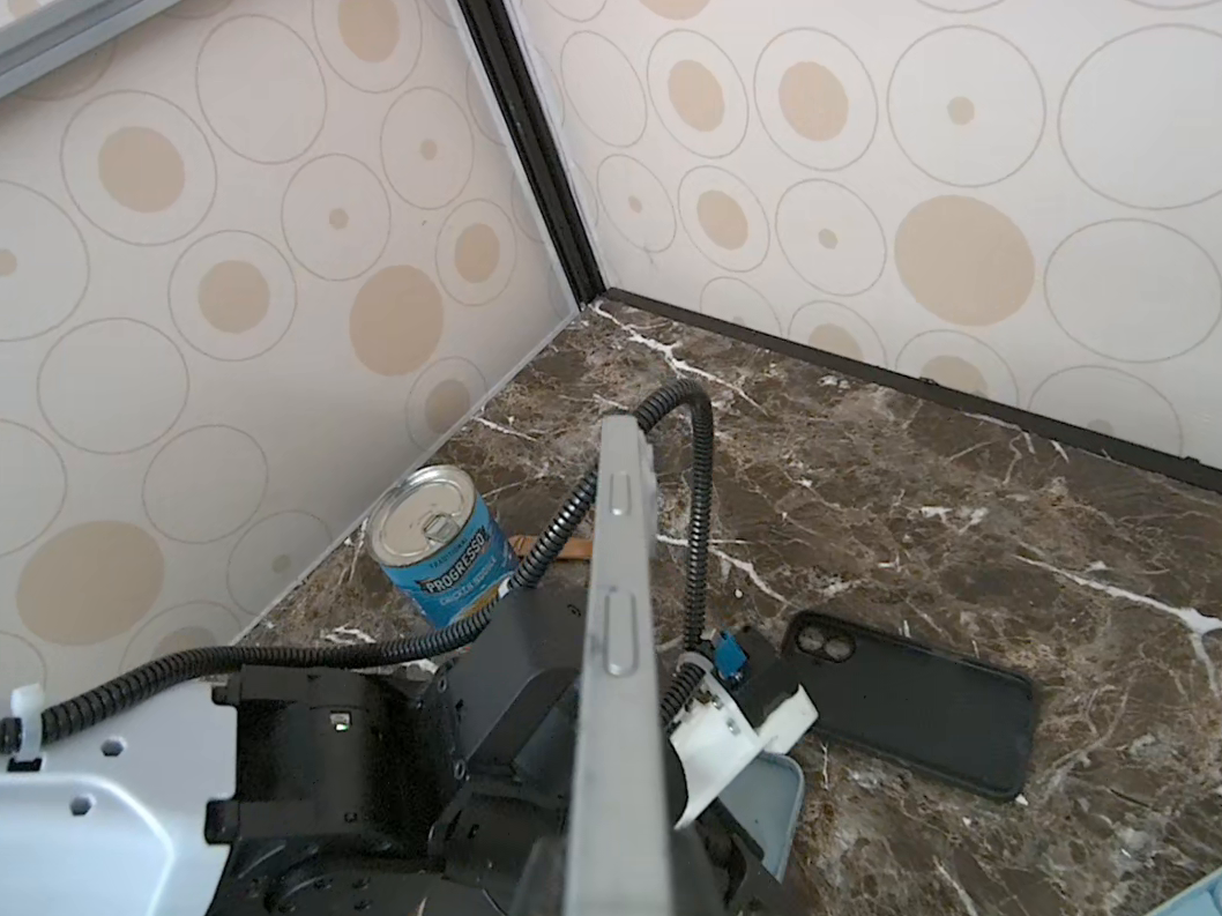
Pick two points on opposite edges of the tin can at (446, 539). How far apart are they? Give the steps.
Physical size ~ 8.1 cm
Edge pixels: (394, 583), (488, 505)
Apparent size = sqrt((488 - 394)**2 + (583 - 505)**2) = 122 px
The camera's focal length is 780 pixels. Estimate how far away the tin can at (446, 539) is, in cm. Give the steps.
Depth = focal length * physical size / apparent size = 780 * 8.1 / 122 = 51.8 cm
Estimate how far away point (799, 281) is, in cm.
70.3
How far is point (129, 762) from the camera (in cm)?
23.8
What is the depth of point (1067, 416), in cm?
59.8
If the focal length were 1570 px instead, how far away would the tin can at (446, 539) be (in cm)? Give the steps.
Depth = focal length * physical size / apparent size = 1570 * 8.1 / 122 = 104.2 cm
